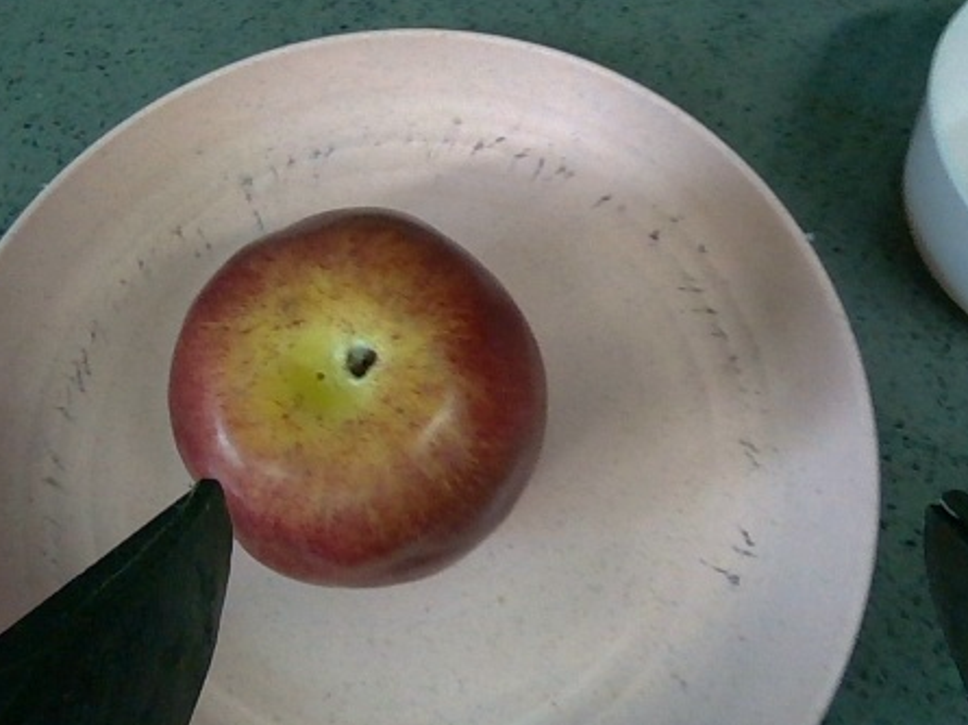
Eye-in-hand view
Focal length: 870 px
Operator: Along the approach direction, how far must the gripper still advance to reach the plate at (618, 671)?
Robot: 2.3 inches ahead.
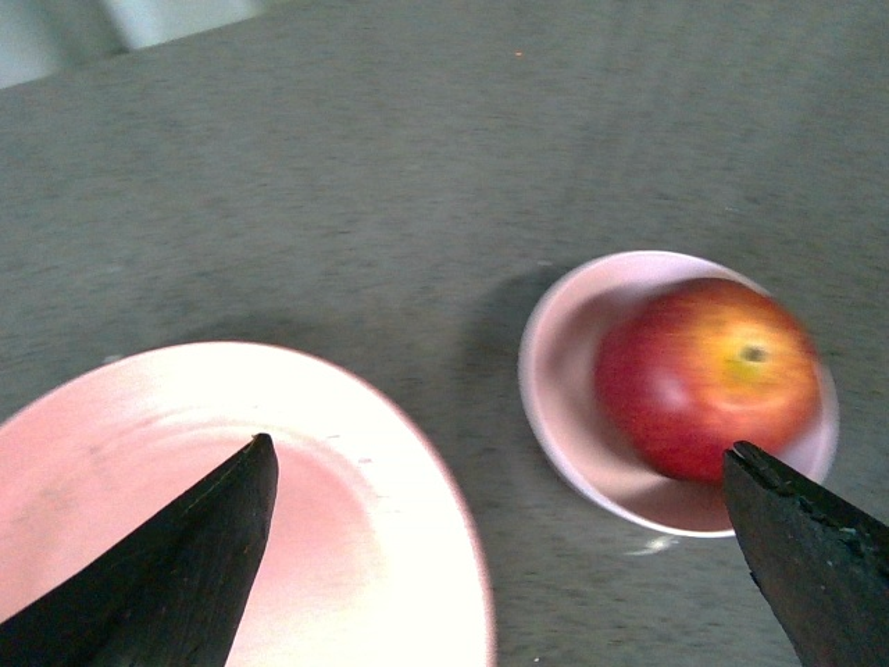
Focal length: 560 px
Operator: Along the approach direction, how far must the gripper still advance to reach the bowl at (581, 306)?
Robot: 5.9 inches ahead.
